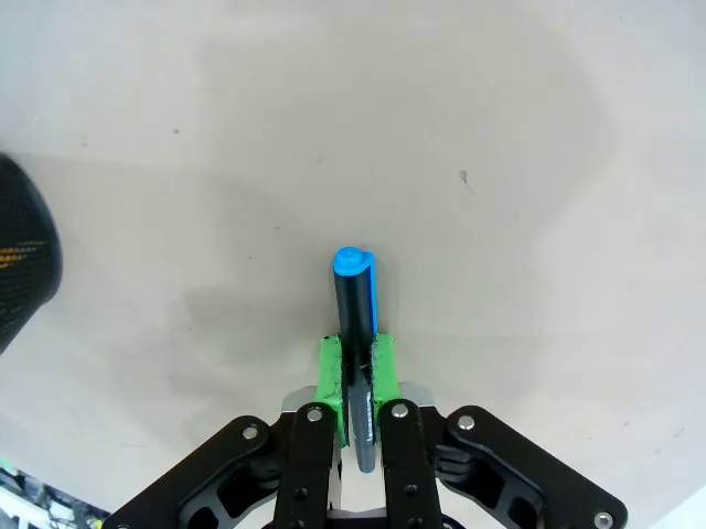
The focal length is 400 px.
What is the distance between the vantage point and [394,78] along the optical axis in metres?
0.099

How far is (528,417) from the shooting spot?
0.180m

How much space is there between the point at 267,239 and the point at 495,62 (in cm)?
8.9

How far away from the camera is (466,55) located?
95 mm

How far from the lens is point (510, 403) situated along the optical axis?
0.174 metres

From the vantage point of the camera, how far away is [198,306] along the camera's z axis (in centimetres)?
14.4

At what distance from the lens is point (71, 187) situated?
0.116 m

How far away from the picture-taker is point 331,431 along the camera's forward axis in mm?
96

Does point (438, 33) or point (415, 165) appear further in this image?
point (415, 165)

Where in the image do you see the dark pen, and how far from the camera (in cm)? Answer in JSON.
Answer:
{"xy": [354, 293], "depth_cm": 12.5}

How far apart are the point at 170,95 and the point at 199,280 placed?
6.6cm

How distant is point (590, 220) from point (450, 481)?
9.6 centimetres

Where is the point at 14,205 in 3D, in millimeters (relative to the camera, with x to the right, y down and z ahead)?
(-122, -25, 105)

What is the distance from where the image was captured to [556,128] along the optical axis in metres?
0.105

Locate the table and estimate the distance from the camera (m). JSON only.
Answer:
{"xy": [496, 132], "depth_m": 0.107}

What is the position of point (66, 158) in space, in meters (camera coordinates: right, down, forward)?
(-0.100, -0.040, 0.110)

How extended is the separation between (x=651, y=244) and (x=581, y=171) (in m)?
0.049

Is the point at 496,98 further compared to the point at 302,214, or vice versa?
the point at 302,214
